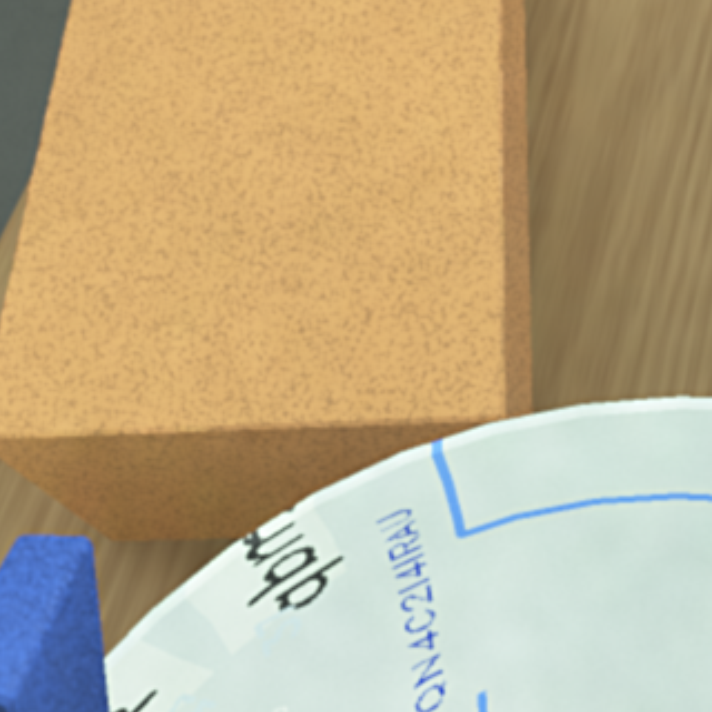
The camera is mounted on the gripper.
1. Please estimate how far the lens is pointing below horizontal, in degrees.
62
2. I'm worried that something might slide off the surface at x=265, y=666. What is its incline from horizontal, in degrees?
71
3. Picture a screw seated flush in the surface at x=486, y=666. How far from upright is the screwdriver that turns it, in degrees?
54
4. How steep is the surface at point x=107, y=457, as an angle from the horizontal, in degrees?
90
